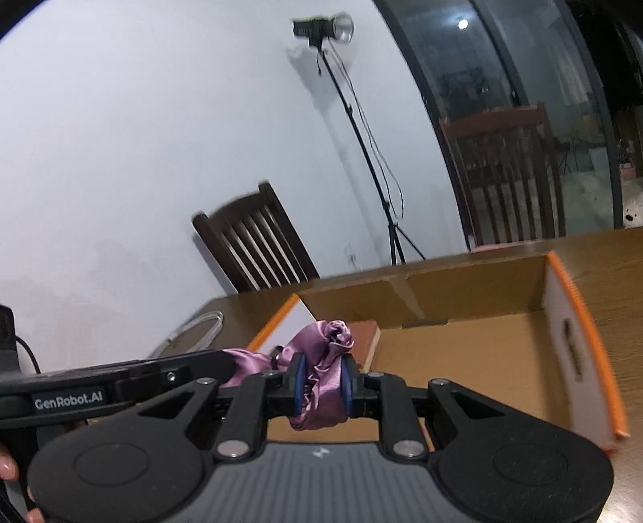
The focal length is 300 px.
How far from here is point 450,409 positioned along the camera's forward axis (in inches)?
2.78

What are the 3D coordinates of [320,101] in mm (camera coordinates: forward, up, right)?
(1527, 1132, -14)

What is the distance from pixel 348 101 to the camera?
143.7 centimetres

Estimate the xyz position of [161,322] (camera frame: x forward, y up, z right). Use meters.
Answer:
(0.682, -0.079, -0.412)

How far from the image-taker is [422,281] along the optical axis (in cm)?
32.8

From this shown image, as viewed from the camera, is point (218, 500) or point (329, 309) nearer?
point (218, 500)

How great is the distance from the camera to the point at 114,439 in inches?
1.87

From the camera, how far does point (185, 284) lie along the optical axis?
76.2 centimetres

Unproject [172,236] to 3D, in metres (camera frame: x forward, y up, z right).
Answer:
(0.737, 0.148, -0.413)

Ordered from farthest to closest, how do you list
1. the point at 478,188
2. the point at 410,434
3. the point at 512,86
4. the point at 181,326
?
the point at 512,86
the point at 478,188
the point at 181,326
the point at 410,434

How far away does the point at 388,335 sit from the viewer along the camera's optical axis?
36.5 cm

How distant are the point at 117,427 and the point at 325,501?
1.97 inches

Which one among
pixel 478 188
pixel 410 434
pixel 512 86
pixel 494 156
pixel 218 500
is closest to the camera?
pixel 218 500

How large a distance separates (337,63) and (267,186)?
3.203 feet

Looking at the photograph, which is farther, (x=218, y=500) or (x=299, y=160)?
(x=299, y=160)

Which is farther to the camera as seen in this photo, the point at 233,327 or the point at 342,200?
the point at 342,200

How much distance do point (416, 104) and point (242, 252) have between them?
130.6 centimetres

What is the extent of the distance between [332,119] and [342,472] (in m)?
1.86

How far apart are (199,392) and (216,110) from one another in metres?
1.12

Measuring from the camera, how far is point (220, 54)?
0.91 meters

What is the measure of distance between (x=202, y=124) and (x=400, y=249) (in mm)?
1274

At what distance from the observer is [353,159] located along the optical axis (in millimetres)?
1680

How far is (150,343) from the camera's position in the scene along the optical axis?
0.65 metres
